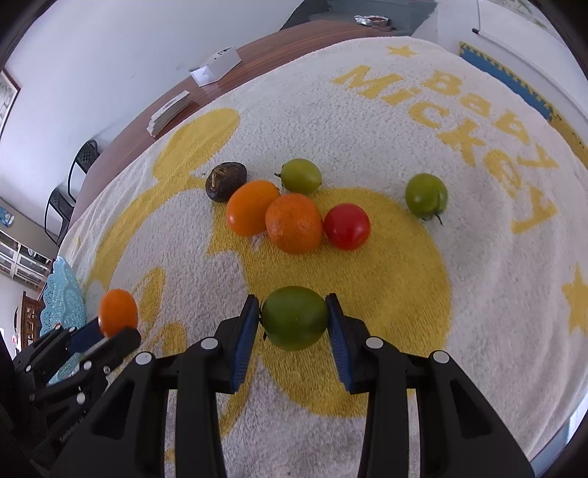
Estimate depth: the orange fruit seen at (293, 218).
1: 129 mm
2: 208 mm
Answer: 1: 129 mm
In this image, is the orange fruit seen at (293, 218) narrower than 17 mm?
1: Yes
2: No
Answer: 2: No
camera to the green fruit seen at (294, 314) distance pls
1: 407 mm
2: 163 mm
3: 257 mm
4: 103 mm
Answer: 4: 103 mm
